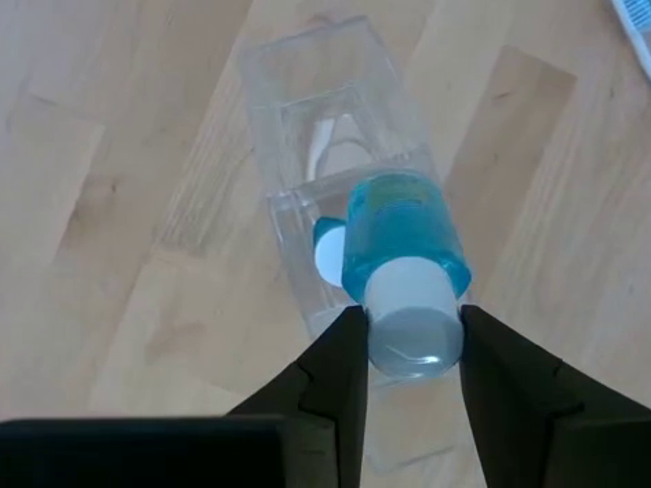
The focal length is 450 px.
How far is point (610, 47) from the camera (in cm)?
25.2
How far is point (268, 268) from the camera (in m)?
0.247
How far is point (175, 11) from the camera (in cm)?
23.4
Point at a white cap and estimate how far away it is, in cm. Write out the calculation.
Position in the image: (408, 292)
Edge pixels: (407, 256), (419, 377)
Span in the image = sqrt((419 - 407)**2 + (377 - 256)**2) = 122 px
True span ~ 2.7 cm
Distance = focal length * true span / span in the image = 450 * 2.7 / 122 = 10.0 cm
